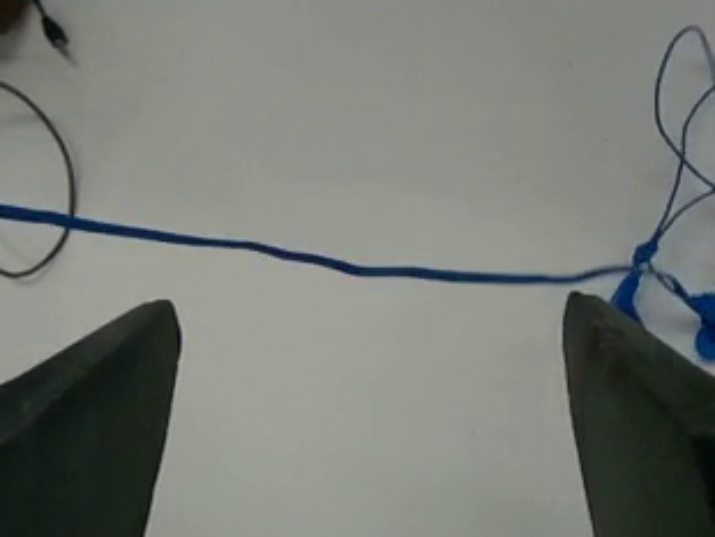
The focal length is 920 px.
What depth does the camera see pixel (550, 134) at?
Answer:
Pixel (550, 134) sits about 31.7 cm away.
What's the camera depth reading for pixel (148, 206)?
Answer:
Close to 41.3 cm.
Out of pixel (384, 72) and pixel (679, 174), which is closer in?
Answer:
It's pixel (679, 174).
